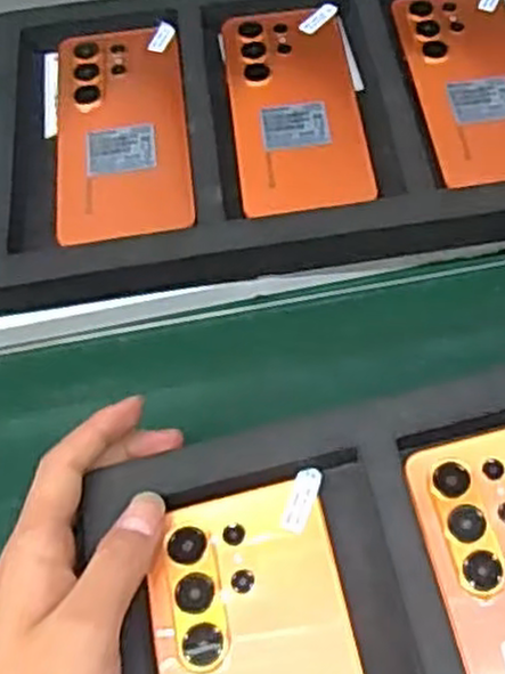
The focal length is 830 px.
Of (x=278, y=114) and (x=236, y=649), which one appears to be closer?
(x=236, y=649)

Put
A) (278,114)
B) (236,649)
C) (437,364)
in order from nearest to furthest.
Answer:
(236,649) → (437,364) → (278,114)

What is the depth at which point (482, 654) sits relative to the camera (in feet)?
1.072

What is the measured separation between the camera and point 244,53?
0.527 metres

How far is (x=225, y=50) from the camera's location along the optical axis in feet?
1.727

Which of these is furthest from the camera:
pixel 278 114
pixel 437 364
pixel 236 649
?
pixel 278 114

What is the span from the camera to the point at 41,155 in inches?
19.58

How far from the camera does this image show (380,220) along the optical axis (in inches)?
17.33

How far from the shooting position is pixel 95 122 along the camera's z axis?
0.509 m

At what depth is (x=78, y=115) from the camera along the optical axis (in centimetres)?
51.3

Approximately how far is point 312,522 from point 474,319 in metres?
0.161

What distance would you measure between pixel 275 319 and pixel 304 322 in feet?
0.056

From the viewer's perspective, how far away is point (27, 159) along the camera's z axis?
1.617ft

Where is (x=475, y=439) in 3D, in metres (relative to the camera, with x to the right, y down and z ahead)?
(0.101, 0.046, 0.367)

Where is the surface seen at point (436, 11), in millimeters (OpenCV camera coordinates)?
(121, -216, 528)

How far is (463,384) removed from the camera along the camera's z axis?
14.76 inches

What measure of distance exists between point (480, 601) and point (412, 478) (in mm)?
57

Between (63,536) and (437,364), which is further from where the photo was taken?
(437,364)

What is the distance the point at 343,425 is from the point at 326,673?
0.332ft

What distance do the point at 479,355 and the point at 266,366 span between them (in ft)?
0.381

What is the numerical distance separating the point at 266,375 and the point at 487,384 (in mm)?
127

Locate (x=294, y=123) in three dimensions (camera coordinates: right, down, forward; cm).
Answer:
(2.6, -12.9, 49.6)

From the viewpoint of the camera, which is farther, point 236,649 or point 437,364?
point 437,364
